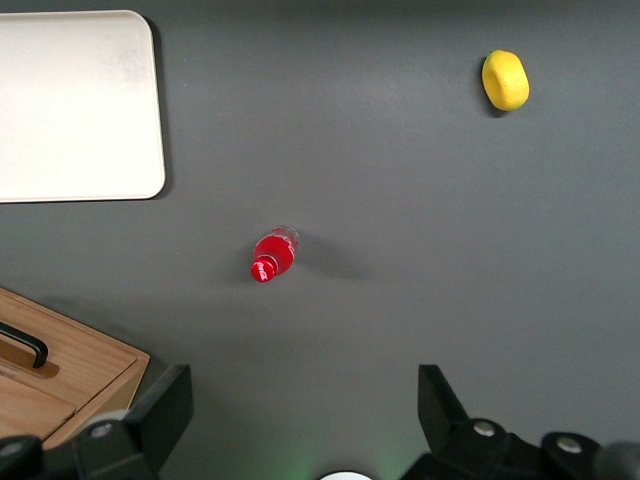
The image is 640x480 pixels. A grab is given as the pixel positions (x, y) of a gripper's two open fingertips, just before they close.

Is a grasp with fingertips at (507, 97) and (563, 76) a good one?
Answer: No

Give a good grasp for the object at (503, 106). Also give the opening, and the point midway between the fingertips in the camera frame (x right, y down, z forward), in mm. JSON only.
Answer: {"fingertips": [[477, 86], [528, 78]], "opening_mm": 76, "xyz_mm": [260, -231, 558]}

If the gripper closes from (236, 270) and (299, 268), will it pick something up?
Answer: Yes

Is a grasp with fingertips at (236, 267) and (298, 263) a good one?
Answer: Yes

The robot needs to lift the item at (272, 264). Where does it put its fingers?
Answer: [[251, 247], [288, 274]]

